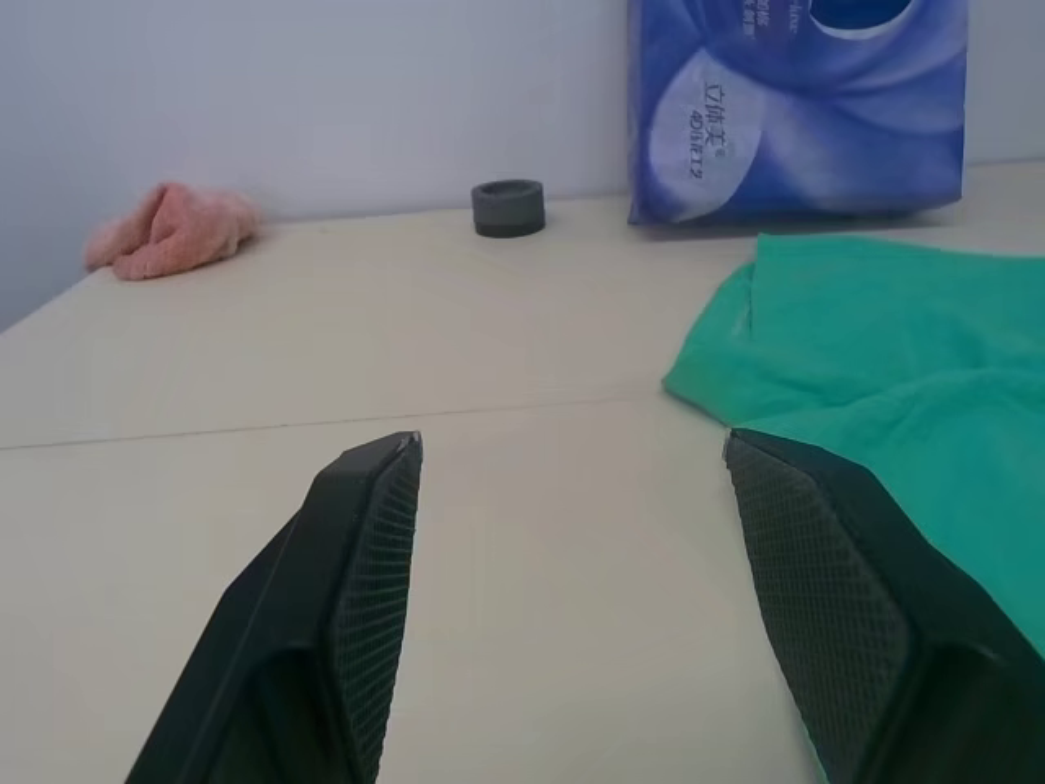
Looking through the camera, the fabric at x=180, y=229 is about 20.6 inches away.
